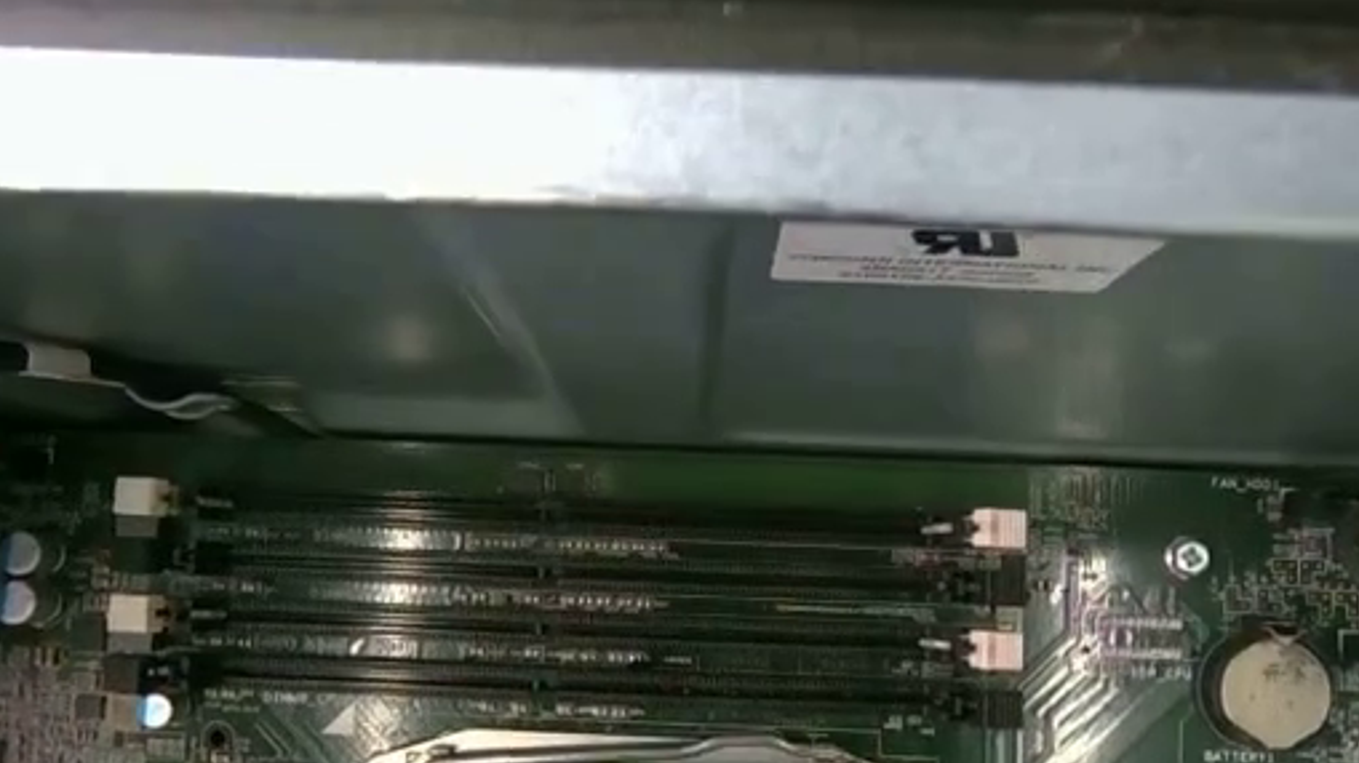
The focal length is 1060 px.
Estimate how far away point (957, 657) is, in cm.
18.7
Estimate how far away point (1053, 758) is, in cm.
19.3
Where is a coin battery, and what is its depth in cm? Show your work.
Position in the image: (1269, 689)
Opposite edges: (1251, 743), (1281, 624)
Span in the image = √((1281 − 1251)² + (743 − 624)²) = 123 px
Physical span ≈ 2.2 cm
Distance = focal length × physical span ÷ span in the image = 1060 × 2.2 ÷ 123 = 19.0 cm
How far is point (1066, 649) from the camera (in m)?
0.19
